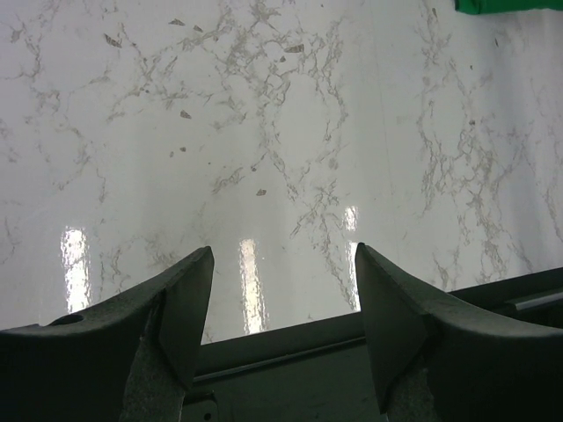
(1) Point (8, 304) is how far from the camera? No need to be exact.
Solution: Roughly 10 inches.
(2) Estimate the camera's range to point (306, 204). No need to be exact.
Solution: Roughly 15 inches.
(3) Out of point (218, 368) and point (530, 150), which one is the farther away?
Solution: Point (530, 150).
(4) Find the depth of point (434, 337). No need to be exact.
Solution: Roughly 3 inches.
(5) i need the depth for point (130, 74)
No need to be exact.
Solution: Roughly 12 inches.
